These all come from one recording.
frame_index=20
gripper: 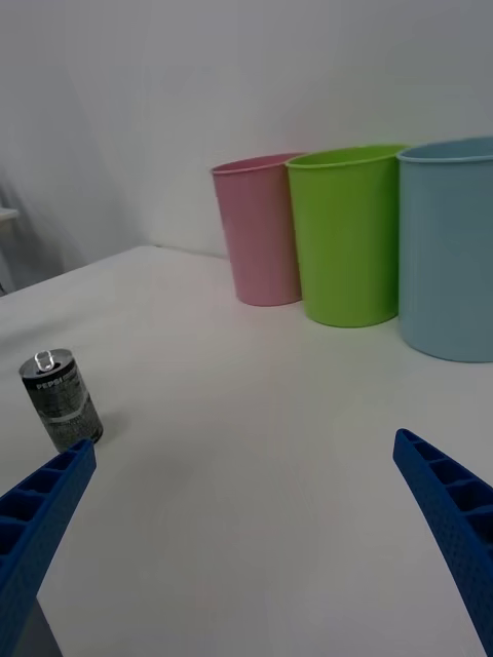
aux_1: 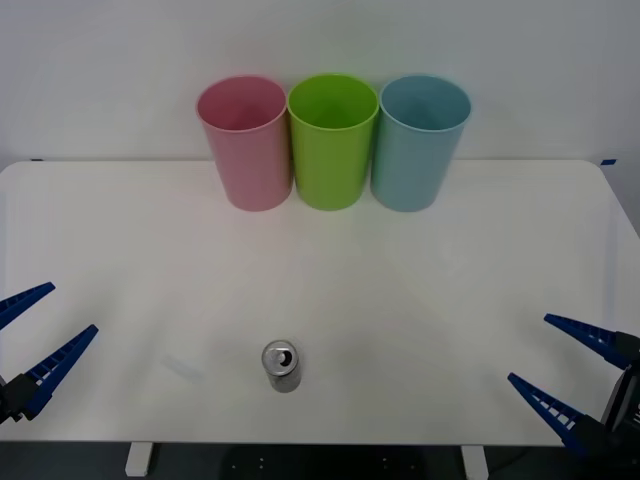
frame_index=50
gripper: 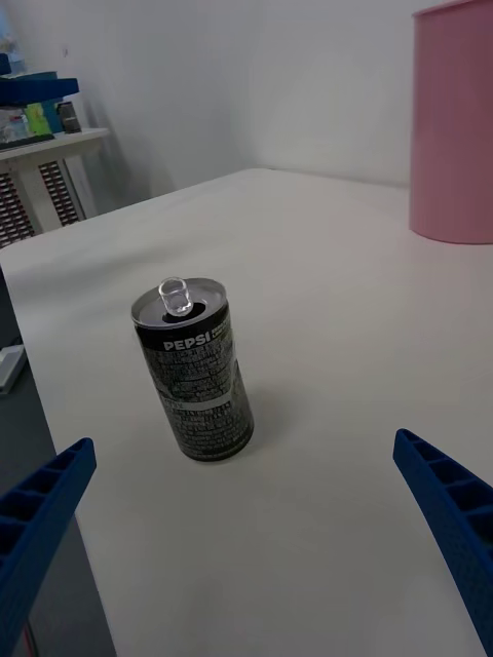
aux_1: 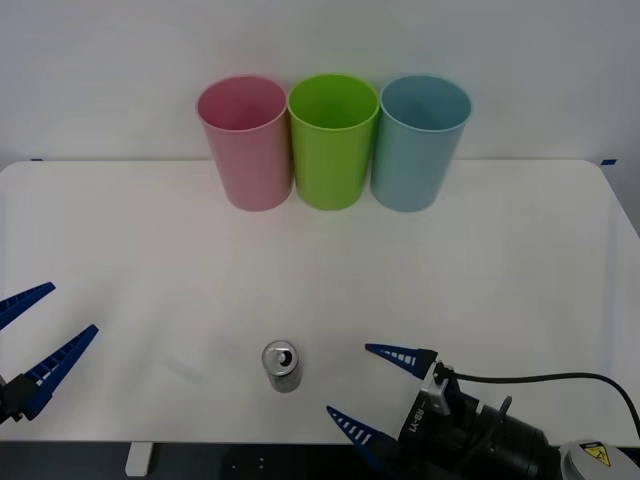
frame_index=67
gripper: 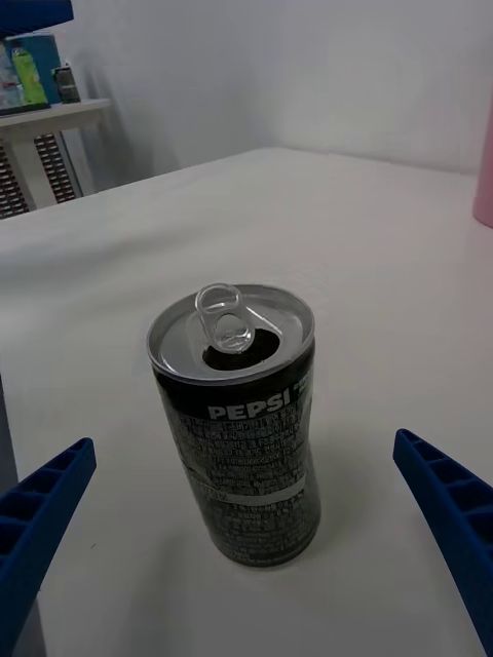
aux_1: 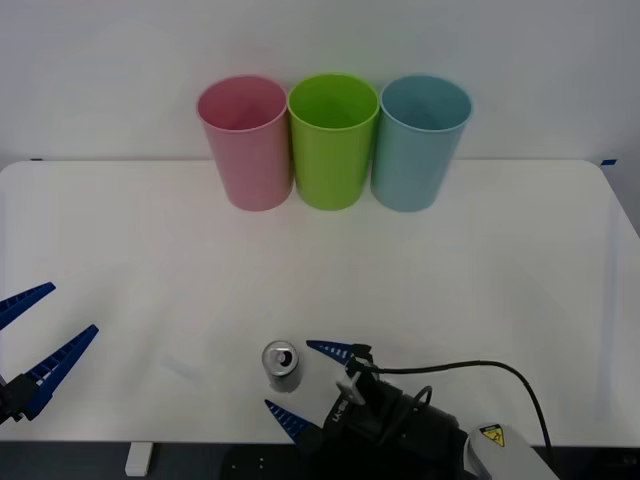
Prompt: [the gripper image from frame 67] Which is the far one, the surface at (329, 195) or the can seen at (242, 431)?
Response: The surface at (329, 195) sits farther back.

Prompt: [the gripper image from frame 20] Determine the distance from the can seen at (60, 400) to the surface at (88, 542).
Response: That's roughly 13.5 cm.

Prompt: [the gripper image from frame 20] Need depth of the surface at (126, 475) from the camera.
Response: About 38.9 cm.

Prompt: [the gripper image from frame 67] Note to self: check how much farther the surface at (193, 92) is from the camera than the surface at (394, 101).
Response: Roughly 46.8 cm farther from the camera.

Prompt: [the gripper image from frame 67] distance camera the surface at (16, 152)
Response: Depth: 135.4 cm.

